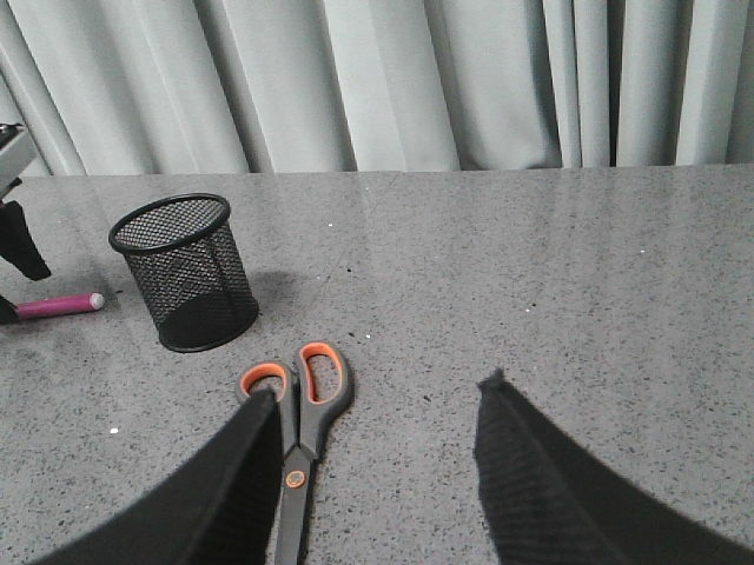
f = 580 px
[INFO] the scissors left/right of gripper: Left
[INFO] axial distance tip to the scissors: 20.7 cm
